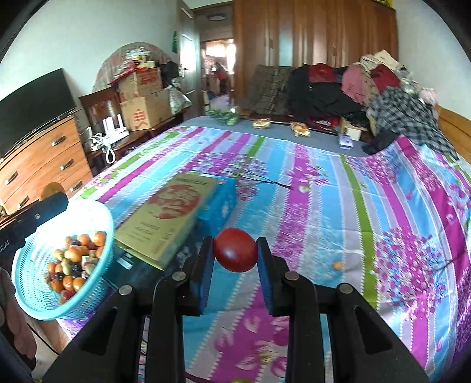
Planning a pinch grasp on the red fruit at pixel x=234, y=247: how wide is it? About 1.2 inches across.
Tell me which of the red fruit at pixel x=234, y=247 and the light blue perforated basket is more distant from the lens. Probably the light blue perforated basket.
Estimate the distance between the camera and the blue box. About 14.9 inches from the camera.
